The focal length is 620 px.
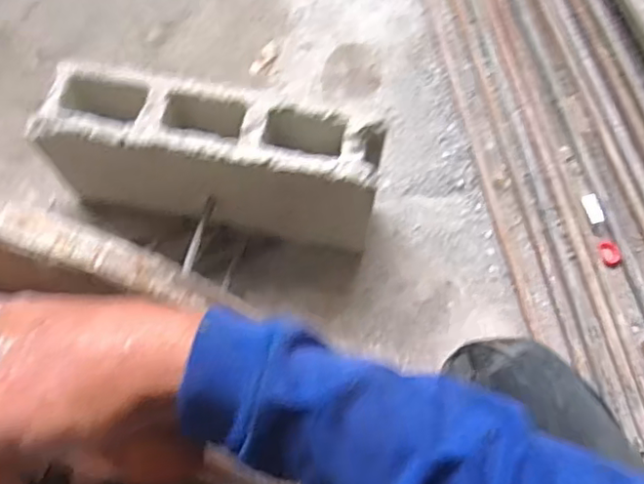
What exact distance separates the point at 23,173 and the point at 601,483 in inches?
33.23

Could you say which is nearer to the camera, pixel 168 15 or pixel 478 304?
pixel 478 304

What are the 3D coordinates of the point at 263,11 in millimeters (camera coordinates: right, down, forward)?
(-95, -379, 1013)

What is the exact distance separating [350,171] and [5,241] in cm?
39.5

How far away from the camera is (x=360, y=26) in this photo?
3.309ft

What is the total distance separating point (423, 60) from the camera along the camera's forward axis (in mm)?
971

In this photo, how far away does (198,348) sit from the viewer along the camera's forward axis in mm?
227

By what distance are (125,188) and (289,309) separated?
0.896 ft

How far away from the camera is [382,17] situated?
1.016 metres

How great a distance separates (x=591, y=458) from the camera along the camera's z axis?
250mm

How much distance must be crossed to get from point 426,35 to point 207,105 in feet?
1.509

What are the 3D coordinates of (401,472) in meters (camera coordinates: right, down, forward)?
(0.030, 0.087, 0.232)

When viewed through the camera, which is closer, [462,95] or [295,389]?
[295,389]

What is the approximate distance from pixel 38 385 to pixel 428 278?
25.66 inches

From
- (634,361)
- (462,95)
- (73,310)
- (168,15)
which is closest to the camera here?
(73,310)

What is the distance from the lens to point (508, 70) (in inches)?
37.53

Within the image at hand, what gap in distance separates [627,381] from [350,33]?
0.654 metres

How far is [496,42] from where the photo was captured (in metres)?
0.975

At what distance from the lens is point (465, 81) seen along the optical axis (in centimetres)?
95.0

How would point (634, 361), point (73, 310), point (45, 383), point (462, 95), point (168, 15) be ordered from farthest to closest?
point (168, 15) > point (462, 95) > point (634, 361) > point (73, 310) > point (45, 383)

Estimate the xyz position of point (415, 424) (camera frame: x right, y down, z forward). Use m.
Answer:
(0.036, 0.070, 0.237)

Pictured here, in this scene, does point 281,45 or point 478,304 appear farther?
point 281,45

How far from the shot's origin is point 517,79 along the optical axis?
0.947 m
